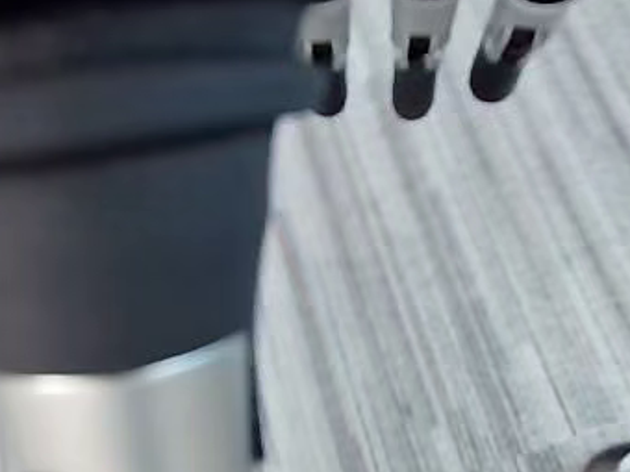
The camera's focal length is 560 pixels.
How far away from the viewer does pixel 403,132 sit? around 67.6 centimeters
Note to self: check how much farther pixel 543,69 is from the camera than pixel 108,269. around 54.1 centimeters
Along the viewing direction, how far away is pixel 95,465? around 8.2 centimeters
what is distance of pixel 541,150 to the camera around 59.7 centimeters
